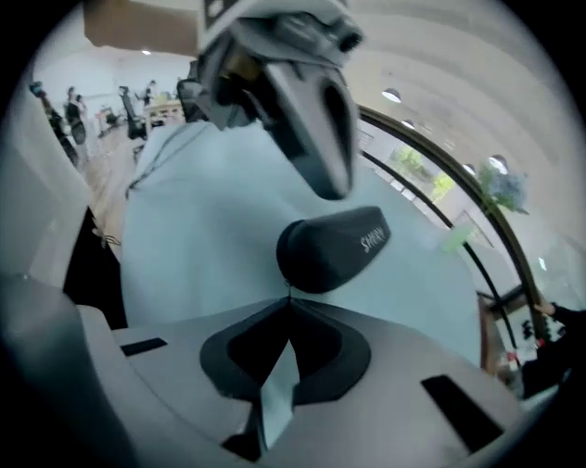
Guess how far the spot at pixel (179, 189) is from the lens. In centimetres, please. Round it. Approximately 16 cm
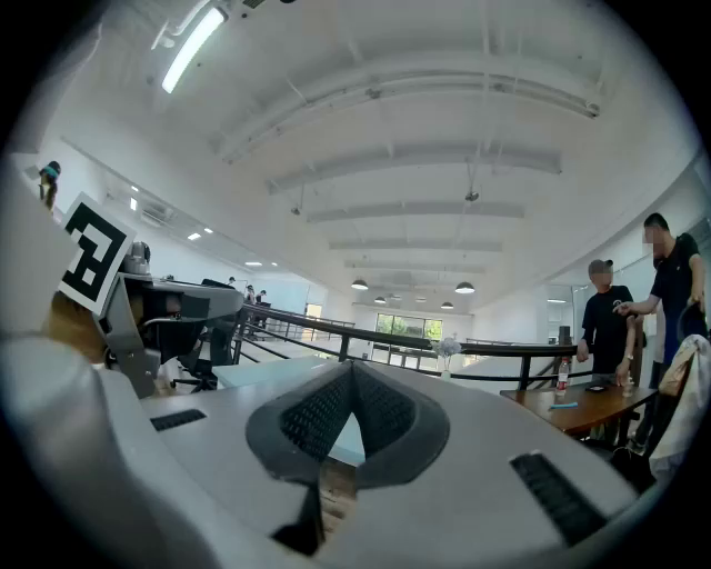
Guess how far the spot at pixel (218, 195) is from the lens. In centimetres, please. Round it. Approximately 256 cm
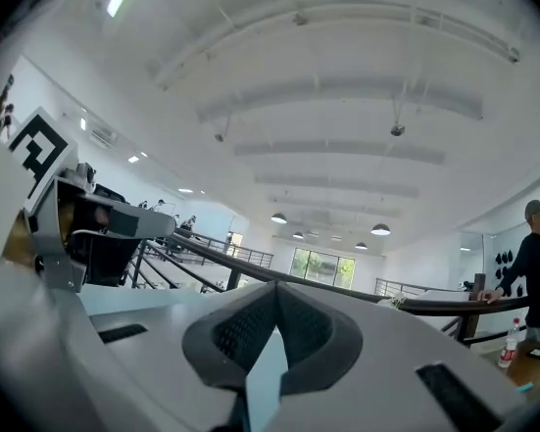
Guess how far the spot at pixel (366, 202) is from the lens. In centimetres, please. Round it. Approximately 403 cm
